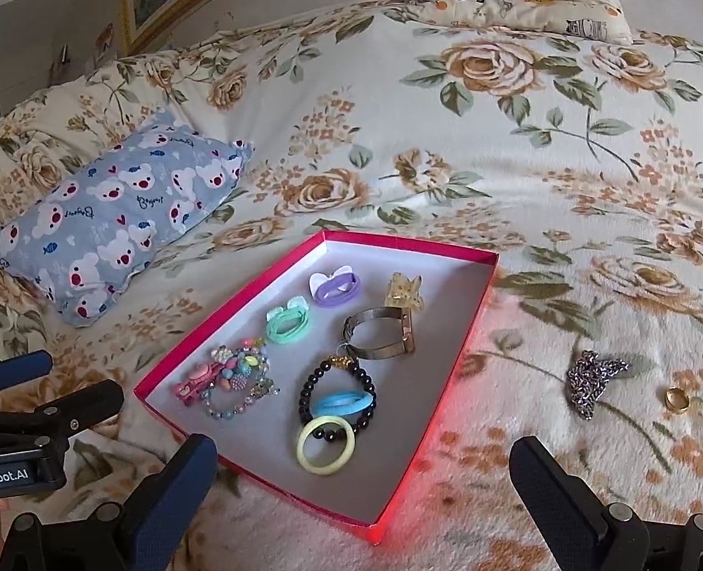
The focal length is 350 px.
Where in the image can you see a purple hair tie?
(335, 289)

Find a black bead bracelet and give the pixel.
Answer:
(337, 392)

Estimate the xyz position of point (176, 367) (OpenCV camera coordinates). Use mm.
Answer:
(-150, 65, 267)

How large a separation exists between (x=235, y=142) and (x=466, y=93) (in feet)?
1.78

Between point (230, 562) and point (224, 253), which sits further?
point (224, 253)

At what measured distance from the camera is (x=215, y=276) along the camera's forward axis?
18.82 inches

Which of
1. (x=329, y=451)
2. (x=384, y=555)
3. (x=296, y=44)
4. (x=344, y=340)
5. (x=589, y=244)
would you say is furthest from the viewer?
(x=296, y=44)

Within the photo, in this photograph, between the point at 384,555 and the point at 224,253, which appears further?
the point at 224,253

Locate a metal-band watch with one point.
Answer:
(382,335)

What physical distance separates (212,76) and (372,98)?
0.52m

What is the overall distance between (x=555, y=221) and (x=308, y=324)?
1.225 ft

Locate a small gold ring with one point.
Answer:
(677, 399)

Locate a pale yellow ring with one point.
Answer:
(326, 445)

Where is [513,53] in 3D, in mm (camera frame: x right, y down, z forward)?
(274, -420, 472)

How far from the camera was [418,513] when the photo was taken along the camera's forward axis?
15.1cm

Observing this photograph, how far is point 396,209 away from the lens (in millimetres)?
559

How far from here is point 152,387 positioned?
24.4cm

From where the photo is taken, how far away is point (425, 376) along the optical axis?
9.33 inches

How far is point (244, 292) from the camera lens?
0.33 m

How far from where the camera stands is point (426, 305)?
1.025 ft

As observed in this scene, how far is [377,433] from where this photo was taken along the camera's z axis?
202mm

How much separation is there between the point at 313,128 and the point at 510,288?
505 millimetres

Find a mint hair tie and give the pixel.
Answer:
[286,325]
